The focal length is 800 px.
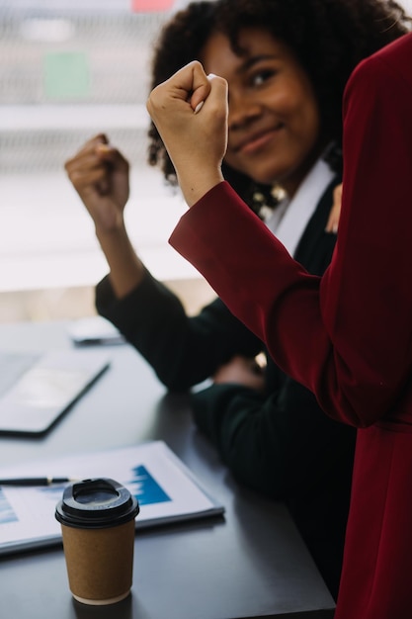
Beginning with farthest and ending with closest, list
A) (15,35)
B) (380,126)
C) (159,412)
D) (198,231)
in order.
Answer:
(15,35) → (159,412) → (198,231) → (380,126)

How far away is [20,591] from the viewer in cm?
76

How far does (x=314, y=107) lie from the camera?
1397 millimetres

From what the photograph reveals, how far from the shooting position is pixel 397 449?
0.66 metres

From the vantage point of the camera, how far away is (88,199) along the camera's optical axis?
143cm

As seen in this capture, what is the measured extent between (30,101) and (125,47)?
1.14 ft

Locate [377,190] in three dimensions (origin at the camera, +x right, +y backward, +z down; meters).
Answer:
(0.12, -0.57, -0.09)

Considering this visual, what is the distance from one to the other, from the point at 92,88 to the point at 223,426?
175cm

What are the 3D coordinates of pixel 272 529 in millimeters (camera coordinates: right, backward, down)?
(75, -902, 248)

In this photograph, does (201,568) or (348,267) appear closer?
(348,267)

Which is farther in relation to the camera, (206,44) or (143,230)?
(143,230)

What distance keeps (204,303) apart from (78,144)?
27.7 inches

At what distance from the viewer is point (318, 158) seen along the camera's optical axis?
4.59 feet

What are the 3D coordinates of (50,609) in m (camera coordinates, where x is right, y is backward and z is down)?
(-0.14, -0.74, 0.28)

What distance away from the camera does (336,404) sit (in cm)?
65

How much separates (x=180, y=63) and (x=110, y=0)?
1129 millimetres

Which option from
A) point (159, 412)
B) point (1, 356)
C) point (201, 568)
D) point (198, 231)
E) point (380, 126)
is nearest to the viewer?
point (380, 126)

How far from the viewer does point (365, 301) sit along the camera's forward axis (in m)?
0.59

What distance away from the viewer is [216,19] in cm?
142

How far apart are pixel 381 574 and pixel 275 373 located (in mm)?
589

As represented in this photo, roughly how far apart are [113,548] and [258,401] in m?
0.48

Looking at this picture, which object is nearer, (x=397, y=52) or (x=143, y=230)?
(x=397, y=52)

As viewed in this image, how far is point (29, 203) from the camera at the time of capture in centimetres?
268
